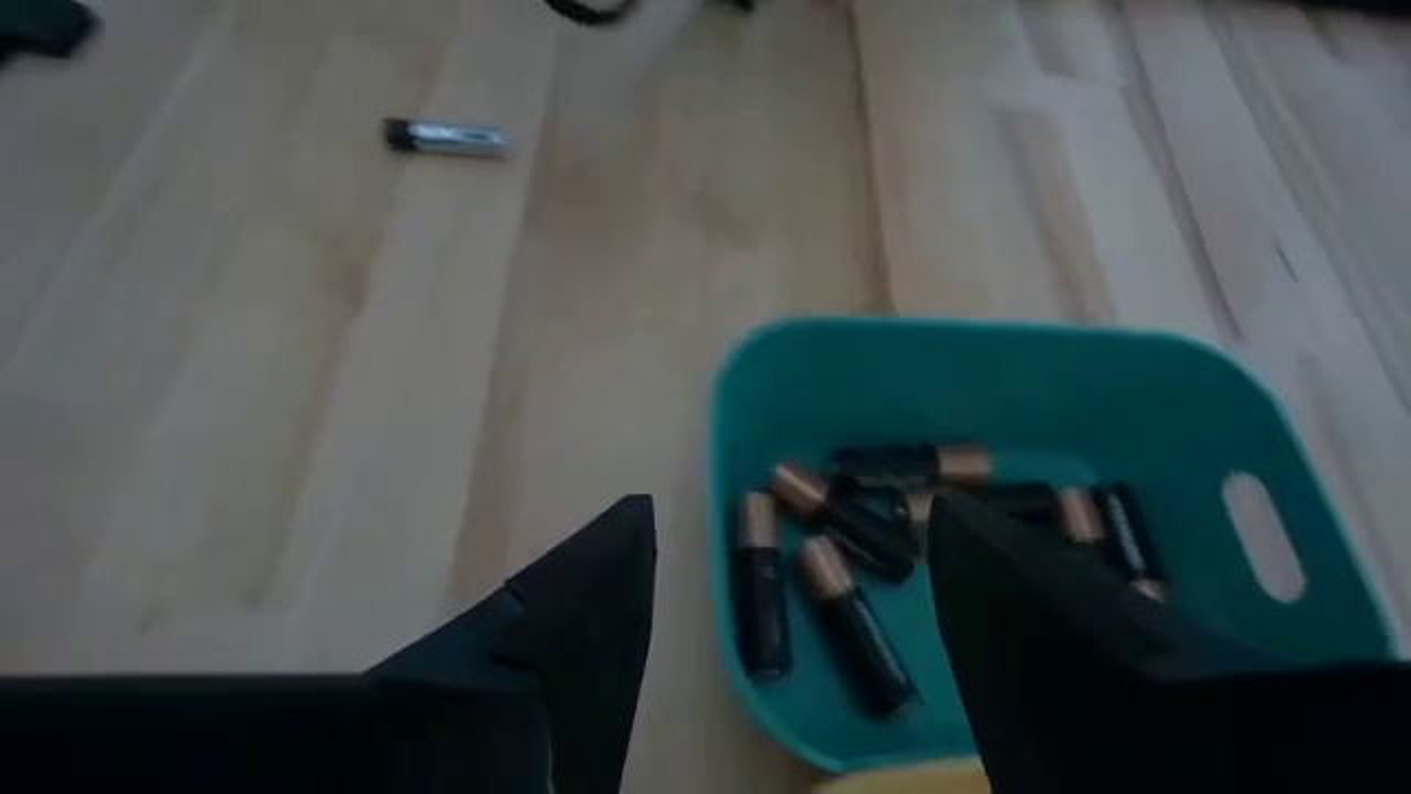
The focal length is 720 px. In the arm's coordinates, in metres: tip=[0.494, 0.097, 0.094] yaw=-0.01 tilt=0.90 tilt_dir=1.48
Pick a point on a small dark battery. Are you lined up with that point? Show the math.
Small dark battery: at (757, 561)
Where the gripper would land if it went straight down: (711, 658)
Offset right in the image ≈ 0.011 m
Offset up in the image ≈ 0.023 m
Image right, in the arm's axes = (cos(yaw), sin(yaw)) = (cos(-0.01), sin(-0.01)) = (1.000, -0.010)
Image up, in the arm's axes = (-sin(yaw), cos(yaw)) = (0.010, 1.000)
Move = offset right * image right + offset up * image up = 0.011 * (1.000, -0.010) + 0.023 * (0.010, 1.000) = (0.011, 0.023) m
New position = tip + move = (0.494, 0.097) + (0.011, 0.023) = (0.505, 0.120) m
Distance to move = sqrt(0.011^2 + 0.023^2) = 0.025 m
Lined up (within 0.02 m)? 0.025 >= 0.02, so no
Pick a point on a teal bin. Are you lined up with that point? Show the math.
Teal bin: at (1129, 406)
Where the gripper would land if it went straight down: (711, 658)
Offset right in the image ≈ 0.121 m
Offset up in the image ≈ 0.068 m
Image right, in the arm's axes = (cos(yaw), sin(yaw)) = (cos(-0.01), sin(-0.01)) = (1.000, -0.010)
Image up, in the arm's axes = (-sin(yaw), cos(yaw)) = (0.010, 1.000)
Move = offset right * image right + offset up * image up = 0.121 * (1.000, -0.010) + 0.068 * (0.010, 1.000) = (0.122, 0.067) m
New position = tip + move = (0.494, 0.097) + (0.122, 0.067) = (0.616, 0.164) m
Distance to move = sqrt(0.122^2 + 0.067^2) = 0.139 m
Lined up (within 0.02 m)? 0.139 >= 0.02, so no
